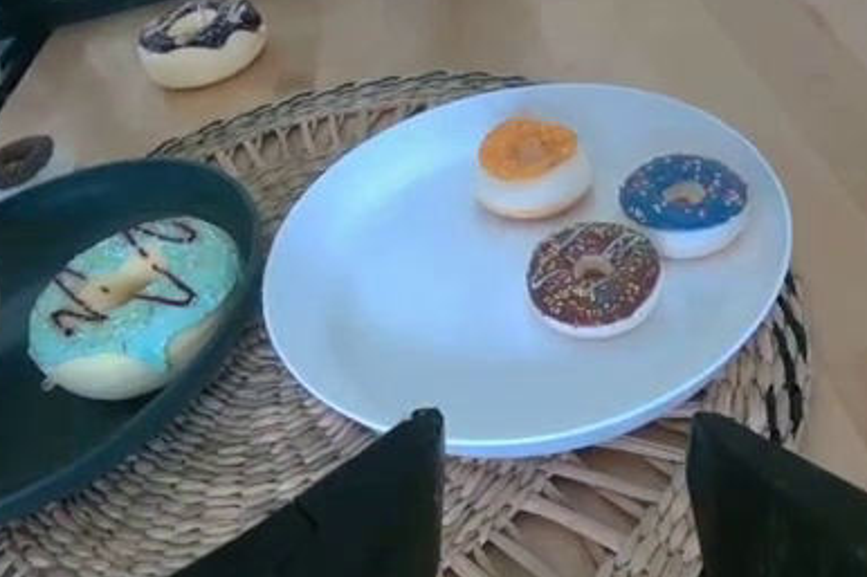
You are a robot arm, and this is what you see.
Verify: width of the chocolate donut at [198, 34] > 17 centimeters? nope
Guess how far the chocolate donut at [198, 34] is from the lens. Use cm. about 45.7 centimeters
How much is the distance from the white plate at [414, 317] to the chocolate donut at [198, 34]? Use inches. about 11.8 inches
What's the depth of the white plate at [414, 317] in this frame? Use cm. about 27.9 centimeters
